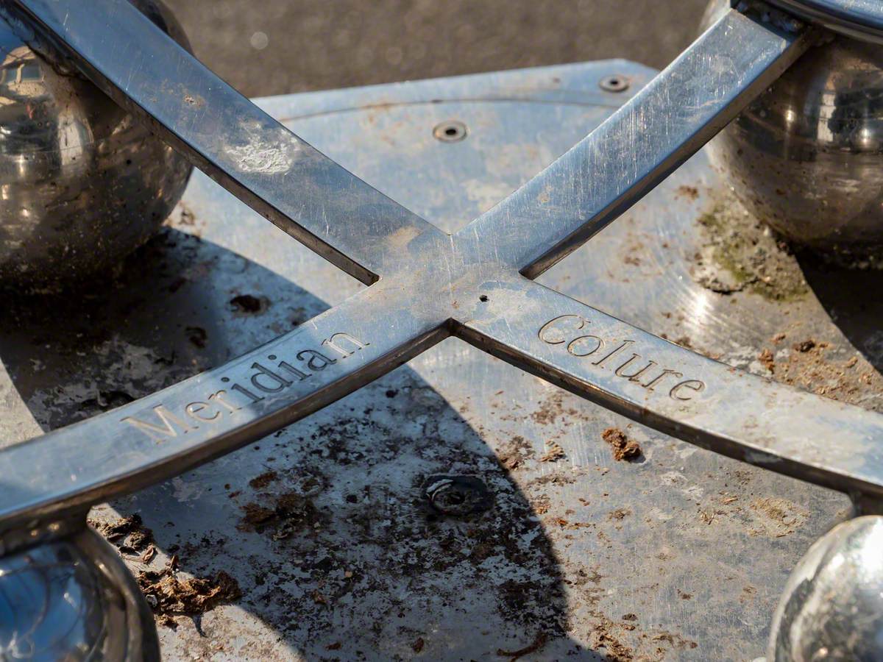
max dimension of the countersunk screw at (458, 495):
0.8 inches
